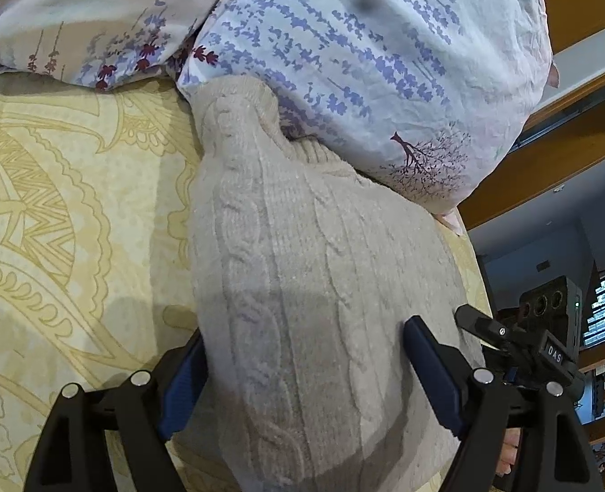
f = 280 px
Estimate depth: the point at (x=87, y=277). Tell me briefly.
Roughly 8.7 centimeters from the viewpoint.
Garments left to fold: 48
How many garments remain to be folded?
48 garments
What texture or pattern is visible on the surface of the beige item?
It has a knitted texture with raised, twisted cable patterns running along it.
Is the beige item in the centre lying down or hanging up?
Lying down
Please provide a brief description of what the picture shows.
A beige cable-knit garment lies on a yellow patterned cloth beside white pillows with floral prints, with two black and blue gripper fingers in the foreground.
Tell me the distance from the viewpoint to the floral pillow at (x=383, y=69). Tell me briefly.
That's 15.2 centimeters.
